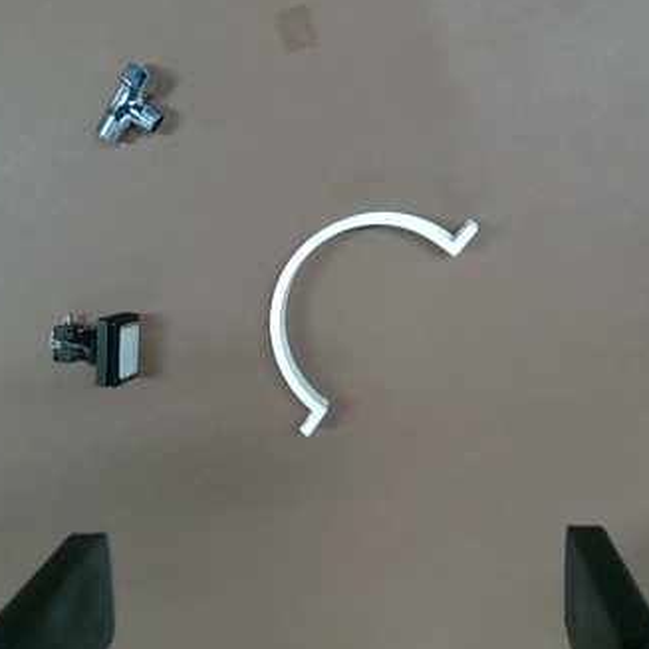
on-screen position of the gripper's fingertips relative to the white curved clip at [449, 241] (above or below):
below
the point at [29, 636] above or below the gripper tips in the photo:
below
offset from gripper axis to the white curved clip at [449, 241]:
right 5.1 cm; up 3.8 cm
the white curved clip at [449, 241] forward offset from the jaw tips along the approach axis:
38.5 cm
